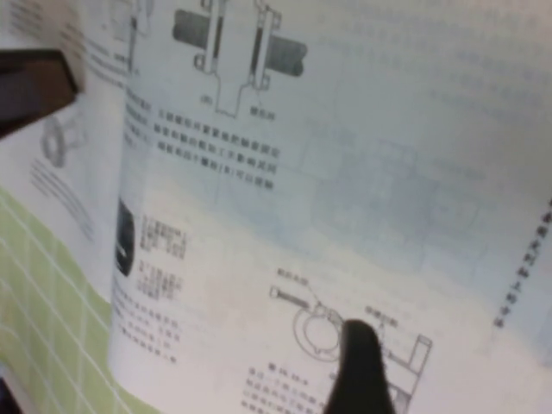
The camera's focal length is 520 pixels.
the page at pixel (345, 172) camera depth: 14.2 cm
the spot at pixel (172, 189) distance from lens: 17.2 cm
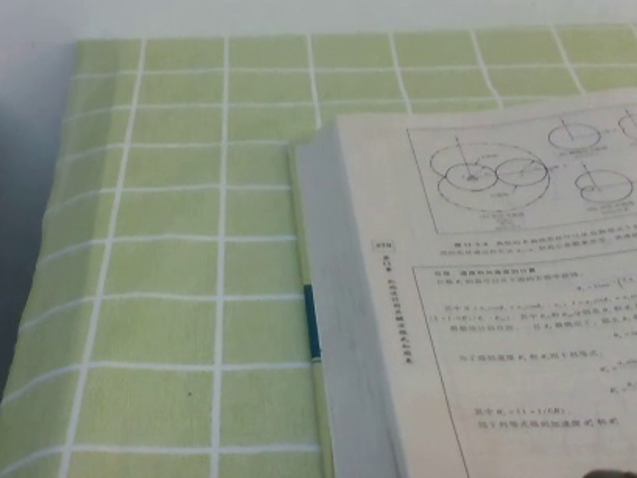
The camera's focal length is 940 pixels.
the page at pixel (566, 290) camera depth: 34.7 cm
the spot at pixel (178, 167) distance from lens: 45.0 cm
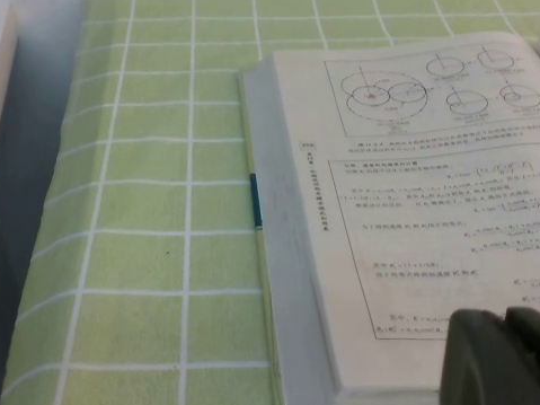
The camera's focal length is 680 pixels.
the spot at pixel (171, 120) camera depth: 41.8 cm
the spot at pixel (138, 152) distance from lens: 39.1 cm
